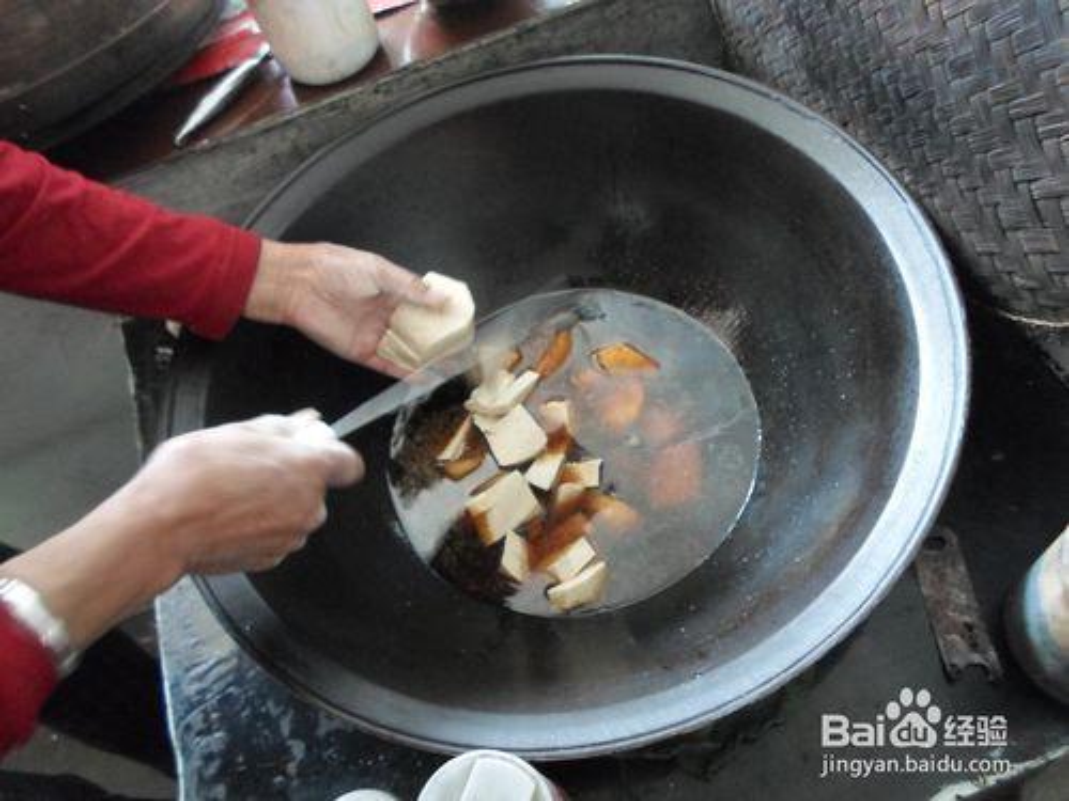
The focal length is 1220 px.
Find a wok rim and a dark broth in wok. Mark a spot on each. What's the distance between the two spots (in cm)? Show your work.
Wok rim: at (807, 620), depth ≈ 88.4 cm
Dark broth in wok: at (638, 449), depth ≈ 117.8 cm
Difference across the image ≈ 14.8 cm
Depth difference = 117.8 - 88.4 = 29.4 cm
Straight-line distance = √(difference across the image² + depth difference²) = √(14.8² + 29.4²) = 32.9 cm
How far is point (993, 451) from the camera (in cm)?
107.5
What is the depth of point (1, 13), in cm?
104.1
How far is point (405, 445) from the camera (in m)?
1.19
